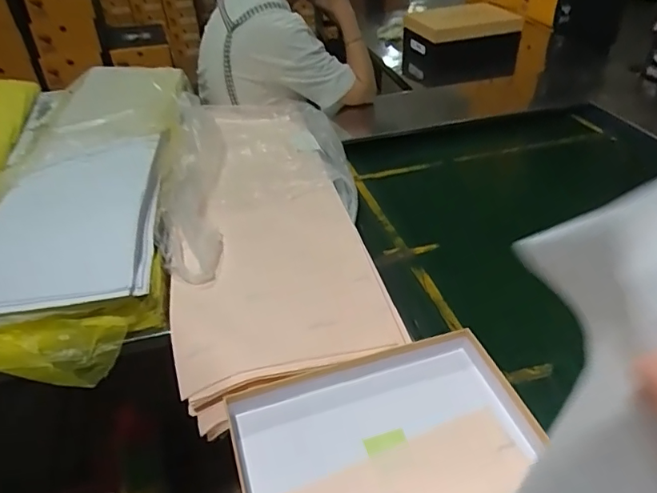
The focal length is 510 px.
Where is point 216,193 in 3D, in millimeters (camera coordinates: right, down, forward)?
(-236, -112, 1076)

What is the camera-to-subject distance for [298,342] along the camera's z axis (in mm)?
692

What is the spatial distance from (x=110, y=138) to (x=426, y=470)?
77.3 centimetres

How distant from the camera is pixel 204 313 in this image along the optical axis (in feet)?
2.448

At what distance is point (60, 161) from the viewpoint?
0.914 meters

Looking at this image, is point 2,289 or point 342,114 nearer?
point 2,289

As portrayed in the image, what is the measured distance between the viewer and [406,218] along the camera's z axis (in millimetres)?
1303

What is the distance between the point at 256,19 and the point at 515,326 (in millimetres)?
924

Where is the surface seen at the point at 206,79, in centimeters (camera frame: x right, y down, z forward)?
(-34.9, -47.9, 146.5)

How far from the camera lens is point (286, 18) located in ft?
4.205

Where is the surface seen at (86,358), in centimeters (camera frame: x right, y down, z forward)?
(-34.6, 15.9, 72.7)

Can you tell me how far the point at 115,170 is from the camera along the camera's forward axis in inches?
37.08

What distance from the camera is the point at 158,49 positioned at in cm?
205.5

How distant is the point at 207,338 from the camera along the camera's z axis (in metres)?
0.700

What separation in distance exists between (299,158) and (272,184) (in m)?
0.121

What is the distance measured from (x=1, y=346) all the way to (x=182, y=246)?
30.5 cm

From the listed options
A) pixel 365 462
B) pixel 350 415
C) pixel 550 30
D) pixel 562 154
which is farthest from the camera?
pixel 550 30

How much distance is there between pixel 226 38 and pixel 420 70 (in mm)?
824

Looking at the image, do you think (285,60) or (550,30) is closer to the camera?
(285,60)

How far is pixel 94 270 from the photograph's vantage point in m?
1.096

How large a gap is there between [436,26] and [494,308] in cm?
126.0

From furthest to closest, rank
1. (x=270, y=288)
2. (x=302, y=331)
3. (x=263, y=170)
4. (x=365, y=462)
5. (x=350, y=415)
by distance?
(x=263, y=170)
(x=270, y=288)
(x=302, y=331)
(x=350, y=415)
(x=365, y=462)

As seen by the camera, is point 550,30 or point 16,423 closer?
point 16,423
